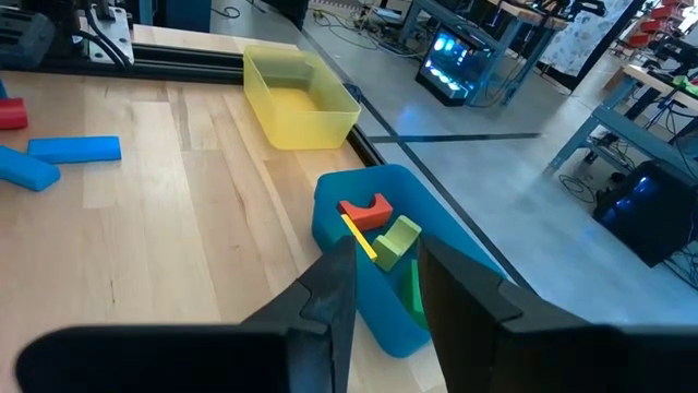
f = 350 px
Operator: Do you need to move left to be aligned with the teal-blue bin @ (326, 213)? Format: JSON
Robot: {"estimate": true}
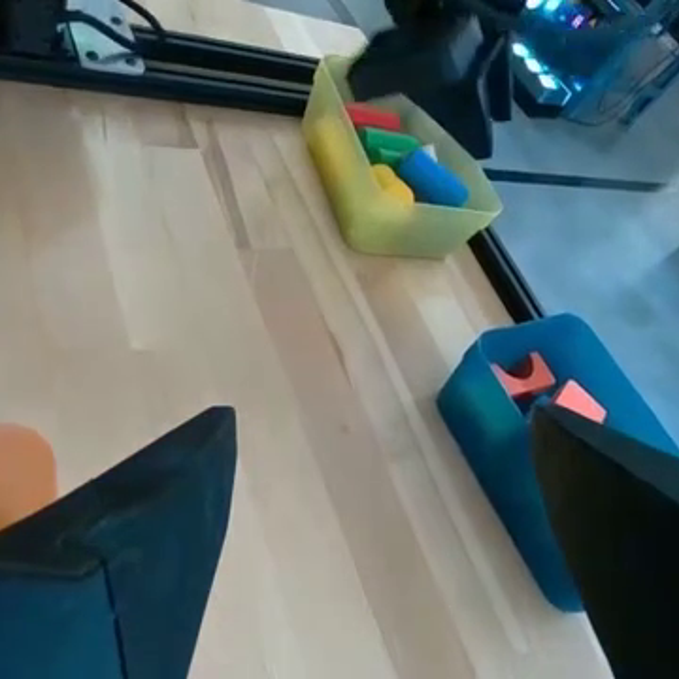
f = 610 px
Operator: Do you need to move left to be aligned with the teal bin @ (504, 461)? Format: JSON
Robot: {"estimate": false}
